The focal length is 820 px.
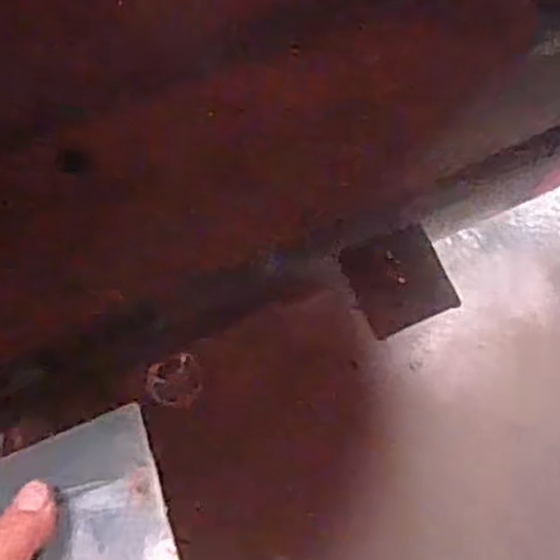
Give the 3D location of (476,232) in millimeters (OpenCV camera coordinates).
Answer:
(354, -85, 1463)

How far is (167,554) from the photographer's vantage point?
41.9 centimetres

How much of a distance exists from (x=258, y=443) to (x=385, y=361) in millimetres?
261

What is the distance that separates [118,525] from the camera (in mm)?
422

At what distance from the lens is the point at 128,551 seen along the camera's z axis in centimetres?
41.9

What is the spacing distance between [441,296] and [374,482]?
0.61 meters

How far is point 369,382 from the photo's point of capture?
1.42 meters

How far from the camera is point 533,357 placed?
1409 millimetres

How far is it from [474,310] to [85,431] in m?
1.08

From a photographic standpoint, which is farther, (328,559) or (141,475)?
(328,559)

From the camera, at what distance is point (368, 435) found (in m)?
1.43

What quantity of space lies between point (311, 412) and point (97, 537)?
1.03 m

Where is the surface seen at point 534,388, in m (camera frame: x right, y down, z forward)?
(0.438, 0.186, 1.399)

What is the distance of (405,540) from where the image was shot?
143.2cm

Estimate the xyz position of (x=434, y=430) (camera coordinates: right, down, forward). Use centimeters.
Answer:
(26.7, 25.9, 141.1)

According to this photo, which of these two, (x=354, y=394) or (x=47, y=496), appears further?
(x=354, y=394)

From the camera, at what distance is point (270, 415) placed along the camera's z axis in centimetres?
142.9

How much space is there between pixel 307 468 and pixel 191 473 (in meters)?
0.20

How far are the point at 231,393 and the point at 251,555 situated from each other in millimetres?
286

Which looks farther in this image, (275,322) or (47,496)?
(275,322)

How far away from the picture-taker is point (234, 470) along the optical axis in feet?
4.68
